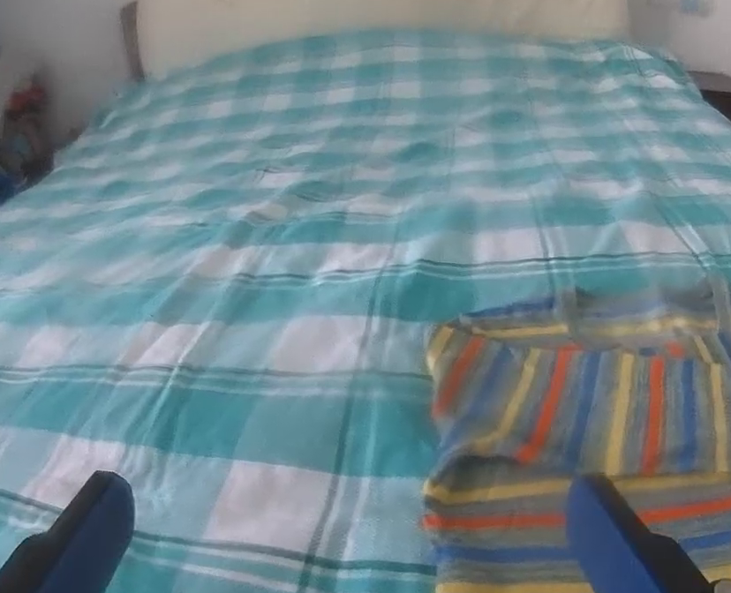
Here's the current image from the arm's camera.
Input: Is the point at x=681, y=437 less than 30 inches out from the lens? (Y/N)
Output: Y
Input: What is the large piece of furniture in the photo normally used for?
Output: It is a bed, normally used for sleeping or resting.
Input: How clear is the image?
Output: The image is rather soft and hazy, with little fine detail.
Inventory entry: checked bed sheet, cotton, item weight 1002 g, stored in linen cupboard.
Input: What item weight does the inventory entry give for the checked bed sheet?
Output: 1002 g
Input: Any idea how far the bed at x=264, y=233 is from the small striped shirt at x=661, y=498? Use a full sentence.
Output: The 3D distance between the bed at x=264, y=233 and the small striped shirt at x=661, y=498 comes to 22.7 inches.
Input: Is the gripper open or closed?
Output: The gripper is open, with its two fingers spread wide apart.
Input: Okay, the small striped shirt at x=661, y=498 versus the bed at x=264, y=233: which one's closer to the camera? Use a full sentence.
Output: Looking at the small striped shirt at x=661, y=498 and the bed at x=264, y=233, what sits nearer the lens is the small striped shirt.
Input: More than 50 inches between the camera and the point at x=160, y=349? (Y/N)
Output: N
